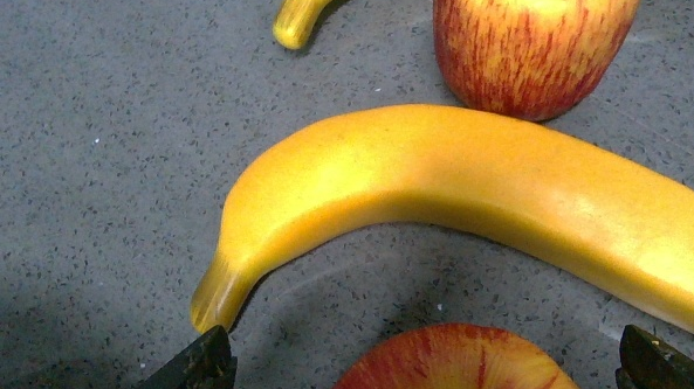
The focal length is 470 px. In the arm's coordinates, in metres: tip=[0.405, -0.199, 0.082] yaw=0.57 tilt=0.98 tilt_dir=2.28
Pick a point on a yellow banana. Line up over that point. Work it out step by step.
Yellow banana: pixel (513, 181)
Spot straight below the gripper: (415, 332)
Error right in the picture ~ 0.028 m
Error up in the picture ~ 0.049 m
Picture right, in the arm's axes = (cos(yaw), sin(yaw)) = (cos(0.57), sin(0.57)) = (0.842, 0.540)
Picture up, in the arm's axes = (-sin(yaw), cos(yaw)) = (-0.540, 0.842)
Move = error right * picture right + error up * picture up = 0.028 * (0.842, 0.540) + 0.049 * (-0.540, 0.842) = (-0.003, 0.056) m
Target = tip + move = (0.405, -0.199) + (-0.003, 0.056) = (0.402, -0.143) m
Length of the move = sqrt((-0.003)**2 + 0.056**2) = 0.056 m
Lined up already (within 0.02 m)? 0.056 >= 0.02, so no
